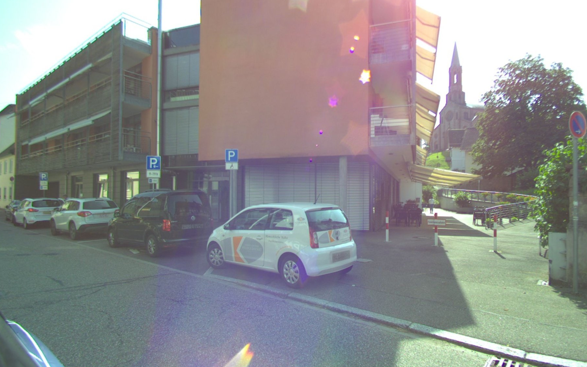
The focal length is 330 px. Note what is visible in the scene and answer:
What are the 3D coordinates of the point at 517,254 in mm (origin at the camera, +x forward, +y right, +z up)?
(8747, 6058, -1863)

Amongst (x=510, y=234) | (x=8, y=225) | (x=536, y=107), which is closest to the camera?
(x=510, y=234)

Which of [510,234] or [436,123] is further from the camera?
[436,123]

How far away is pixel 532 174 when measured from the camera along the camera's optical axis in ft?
103

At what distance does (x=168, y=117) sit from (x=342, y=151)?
1095 cm

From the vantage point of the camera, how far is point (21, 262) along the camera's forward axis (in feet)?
25.4

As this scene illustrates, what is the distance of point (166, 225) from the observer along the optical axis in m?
8.63

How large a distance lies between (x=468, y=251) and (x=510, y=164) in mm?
37323

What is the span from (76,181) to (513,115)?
152 ft

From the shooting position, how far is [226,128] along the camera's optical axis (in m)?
13.7

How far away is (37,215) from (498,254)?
66.5 feet

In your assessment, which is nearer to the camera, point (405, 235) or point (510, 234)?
point (405, 235)

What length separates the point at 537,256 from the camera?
8.37 m

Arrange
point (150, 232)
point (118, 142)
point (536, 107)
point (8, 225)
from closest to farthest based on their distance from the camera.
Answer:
point (150, 232) < point (118, 142) < point (8, 225) < point (536, 107)

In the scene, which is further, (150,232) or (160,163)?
(160,163)

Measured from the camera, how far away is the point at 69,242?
12.1m

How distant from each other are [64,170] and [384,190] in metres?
22.2

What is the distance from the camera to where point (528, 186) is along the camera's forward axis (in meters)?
31.2

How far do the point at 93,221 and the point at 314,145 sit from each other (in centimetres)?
892

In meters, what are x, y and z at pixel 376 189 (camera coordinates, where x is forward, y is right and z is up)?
(14.69, 3.75, -0.28)

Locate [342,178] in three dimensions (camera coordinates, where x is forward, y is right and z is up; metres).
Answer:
(14.47, 2.18, 0.22)

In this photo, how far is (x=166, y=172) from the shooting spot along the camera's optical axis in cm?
1776

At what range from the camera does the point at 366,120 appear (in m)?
11.6
